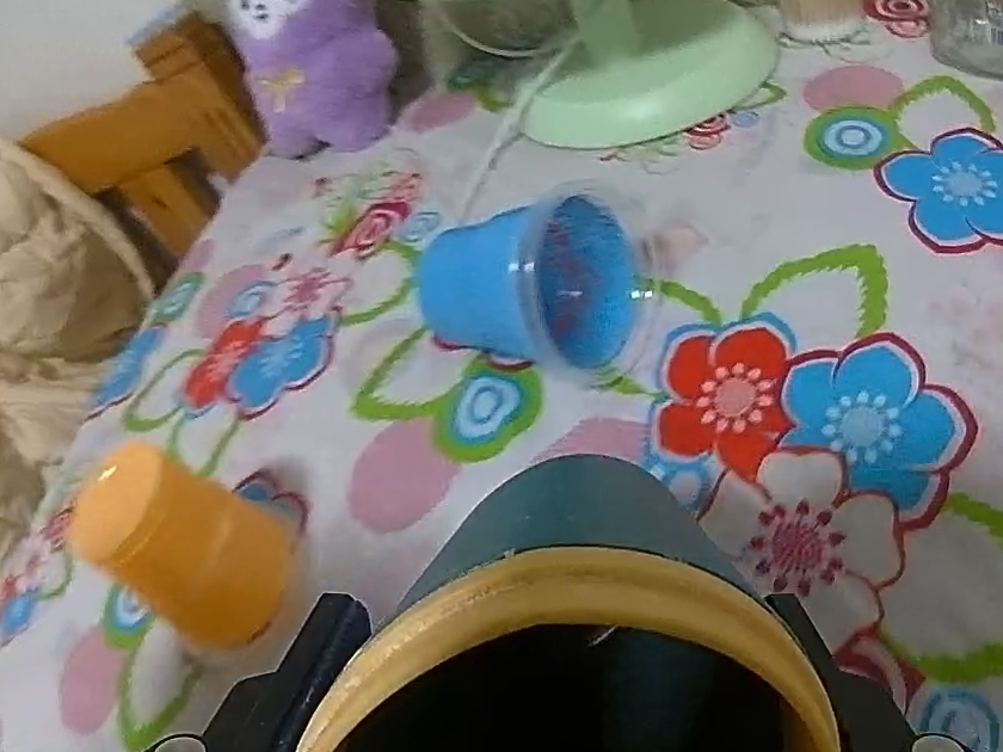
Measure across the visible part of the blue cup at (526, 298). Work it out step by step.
Actual size ≈ 9.4 cm
Opposite edges: (432, 330), (642, 260)
Apparent size = sqrt((642 - 432)^2 + (330 - 260)^2) = 221 px
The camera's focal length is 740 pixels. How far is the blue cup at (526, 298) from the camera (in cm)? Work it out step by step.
Distance from the camera = focal length * actual size / apparent size = 740 * 9.4 / 221 = 31.5 cm
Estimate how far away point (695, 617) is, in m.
0.074
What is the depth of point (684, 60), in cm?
39.5
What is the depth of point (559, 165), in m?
0.409
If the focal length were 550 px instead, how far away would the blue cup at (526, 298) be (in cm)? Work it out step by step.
Distance from the camera = focal length * actual size / apparent size = 550 * 9.4 / 221 = 23.4 cm
